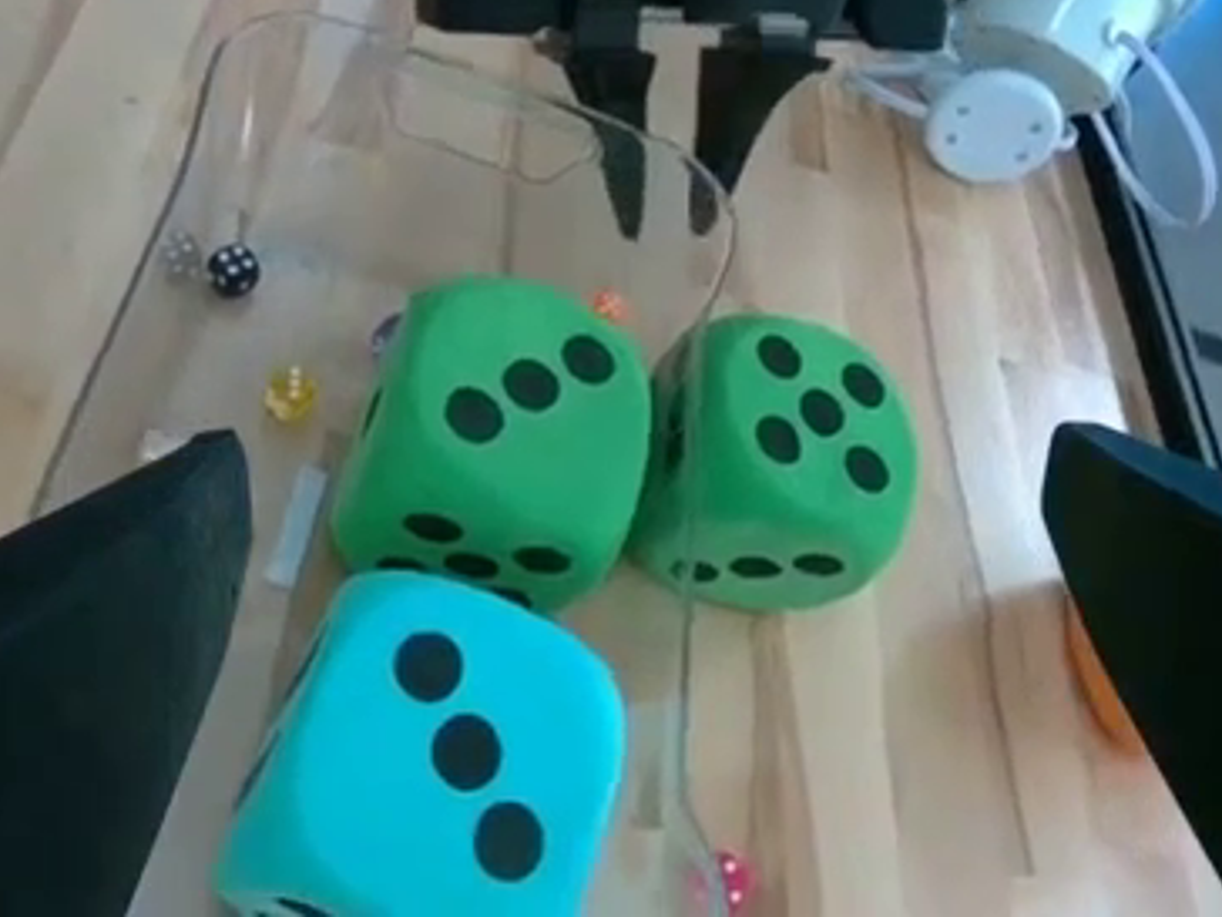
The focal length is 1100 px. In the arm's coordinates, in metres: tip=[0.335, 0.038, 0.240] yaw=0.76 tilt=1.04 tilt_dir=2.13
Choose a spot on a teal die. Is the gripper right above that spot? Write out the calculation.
Teal die: at (428, 794)
Going straight down, the gripper lands at: (370, 838)
Error right in the image ≈ 0.012 m
Error up in the image ≈ 0.009 m
Image right, in the arm's axes = (cos(yaw), sin(yaw)) = (cos(0.76), sin(0.76)) = (0.725, 0.689)
Image up, in the arm's axes = (-sin(yaw), cos(yaw)) = (-0.689, 0.725)
Move = error right × image right + error up × image up = 0.012 × (0.725, 0.689) + 0.009 × (-0.689, 0.725) = (0.002, 0.015) m
New position = tip + move = (0.335, 0.038) + (0.002, 0.015) = (0.337, 0.053) m
Length of the move = √(0.002² + 0.015²) = 0.015 m
Lined up (within 0.02 m)? 0.015 < 0.02, so yes
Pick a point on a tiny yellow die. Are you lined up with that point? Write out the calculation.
Tiny yellow die: at (293, 391)
Going straight down, the gripper lands at: (370, 838)
Error right in the image ≈ -0.031 m
Error up in the image ≈ 0.152 m
Image right, in the arm's axes = (cos(yaw), sin(yaw)) = (cos(0.76), sin(0.76)) = (0.725, 0.689)
Image up, in the arm's axes = (-sin(yaw), cos(yaw)) = (-0.689, 0.725)
Move = error right × image right + error up × image up = -0.031 × (0.725, 0.689) + 0.152 × (-0.689, 0.725) = (-0.127, 0.089) m
New position = tip + move = (0.335, 0.038) + (-0.127, 0.089) = (0.208, 0.127) m
Length of the move = √((-0.127)² + 0.089²) = 0.155 m
Lined up (within 0.02 m)? 0.155 ≥ 0.02, so no
